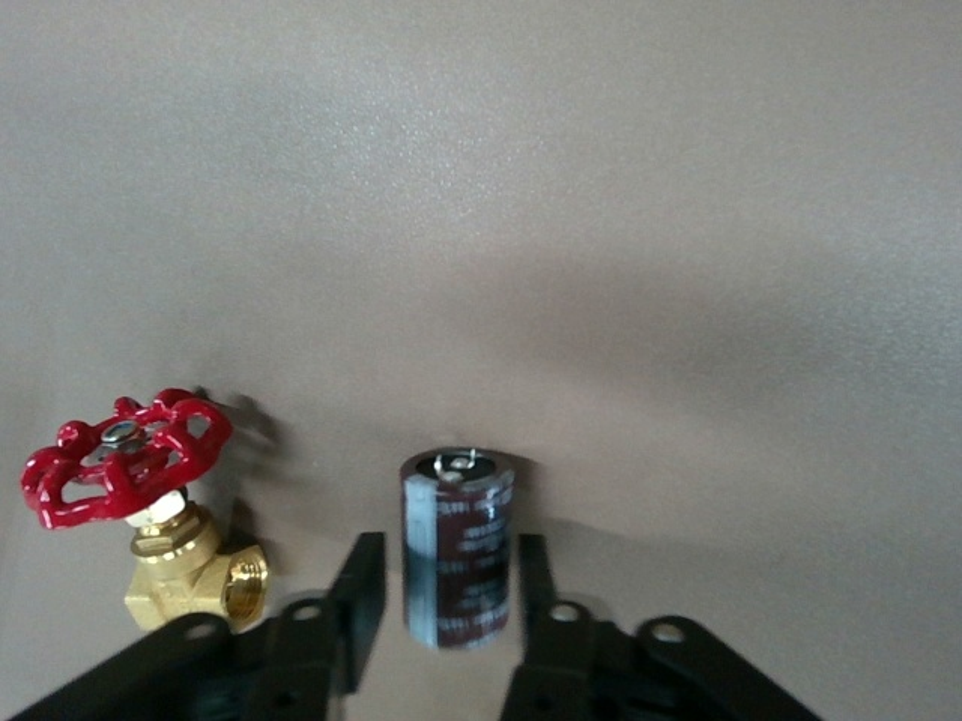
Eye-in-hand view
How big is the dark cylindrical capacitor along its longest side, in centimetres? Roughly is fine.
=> 5 cm.
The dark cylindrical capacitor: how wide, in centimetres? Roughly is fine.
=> 3 cm.
